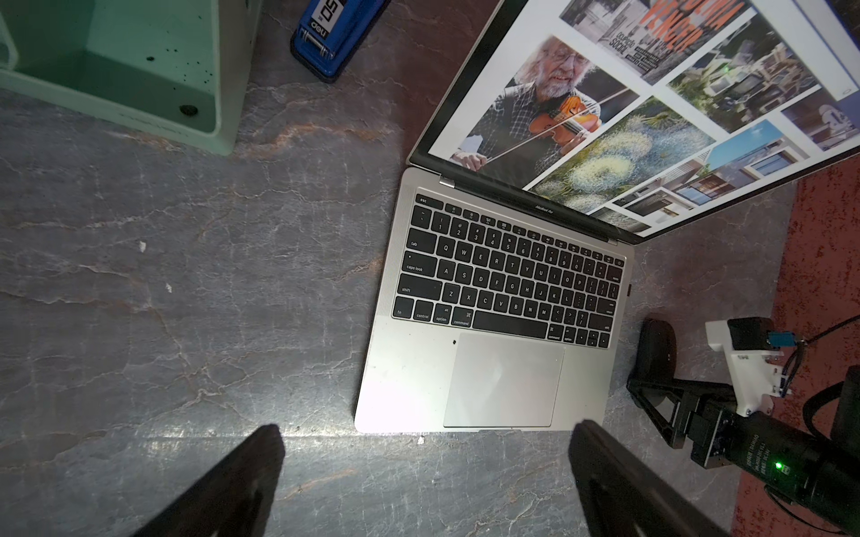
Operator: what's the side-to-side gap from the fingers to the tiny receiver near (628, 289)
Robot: 249 mm right
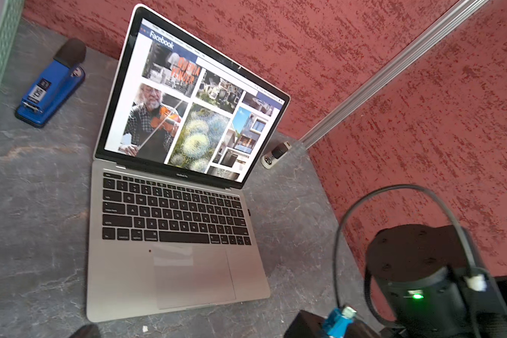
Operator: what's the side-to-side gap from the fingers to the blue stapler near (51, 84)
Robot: 242 mm left
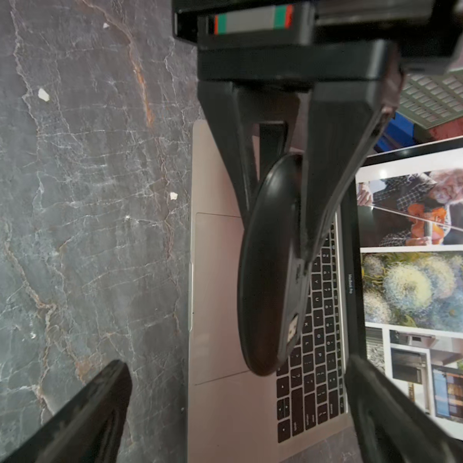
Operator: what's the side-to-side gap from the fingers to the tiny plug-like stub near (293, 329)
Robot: 29 mm right
